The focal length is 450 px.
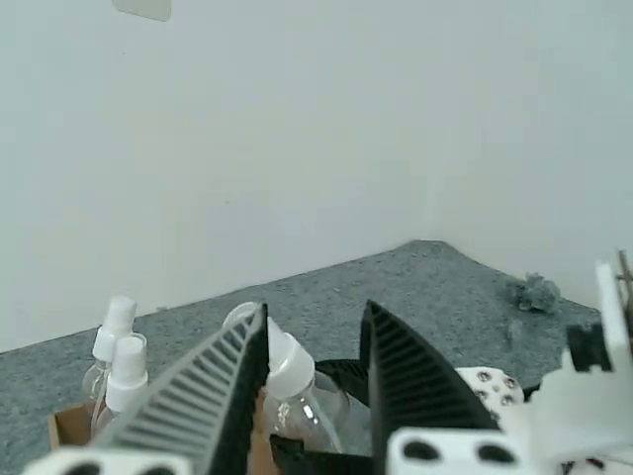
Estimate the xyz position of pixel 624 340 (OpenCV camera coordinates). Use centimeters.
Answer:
(7.6, 2.5, 10.9)

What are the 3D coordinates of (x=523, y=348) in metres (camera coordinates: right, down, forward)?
(0.256, 0.135, 0.550)

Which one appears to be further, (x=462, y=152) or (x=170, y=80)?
(x=462, y=152)

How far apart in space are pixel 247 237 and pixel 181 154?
0.491ft

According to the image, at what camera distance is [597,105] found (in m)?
0.610

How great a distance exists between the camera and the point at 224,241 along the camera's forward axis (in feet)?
1.944

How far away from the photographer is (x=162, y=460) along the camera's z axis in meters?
0.073

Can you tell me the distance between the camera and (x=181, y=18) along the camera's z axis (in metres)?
0.468

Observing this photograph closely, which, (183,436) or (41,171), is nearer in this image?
(183,436)

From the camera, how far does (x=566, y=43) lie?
24.61 inches

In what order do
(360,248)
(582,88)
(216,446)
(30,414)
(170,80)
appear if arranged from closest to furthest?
(216,446) → (30,414) → (170,80) → (582,88) → (360,248)

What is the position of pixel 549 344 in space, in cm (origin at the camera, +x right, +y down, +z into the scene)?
(29.4, 13.2, 56.2)

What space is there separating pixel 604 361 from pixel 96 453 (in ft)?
0.454

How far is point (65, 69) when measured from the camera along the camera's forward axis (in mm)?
420

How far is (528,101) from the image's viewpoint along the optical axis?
68.1 cm

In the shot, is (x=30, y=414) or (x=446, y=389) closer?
(x=446, y=389)

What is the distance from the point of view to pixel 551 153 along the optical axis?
26.31 inches

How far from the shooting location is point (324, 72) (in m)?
0.605

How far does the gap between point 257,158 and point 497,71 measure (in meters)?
0.416

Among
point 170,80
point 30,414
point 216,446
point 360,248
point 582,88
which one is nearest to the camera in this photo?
point 216,446

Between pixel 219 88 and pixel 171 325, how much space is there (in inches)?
11.22

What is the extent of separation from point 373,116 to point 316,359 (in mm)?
386

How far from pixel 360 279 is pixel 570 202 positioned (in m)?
0.329
